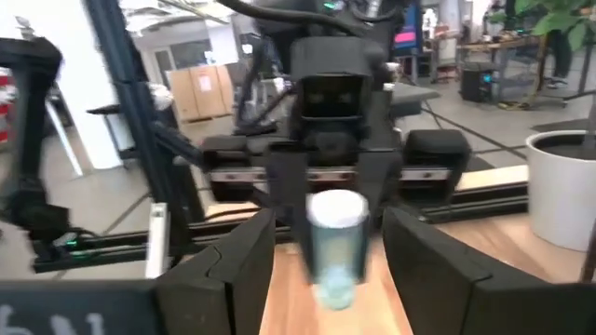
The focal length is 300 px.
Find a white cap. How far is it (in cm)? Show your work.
Pixel: (336, 206)
Edges: (307, 208), (368, 208)
Size in the image = 368 − 307 = 61 px
Actual size ≈ 3.0 cm
Depth = focal length × actual size / size in the image = 300 × 3.0 / 61 = 14.8 cm
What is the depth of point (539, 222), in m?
0.436
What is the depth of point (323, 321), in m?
0.364
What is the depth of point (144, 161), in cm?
47.1
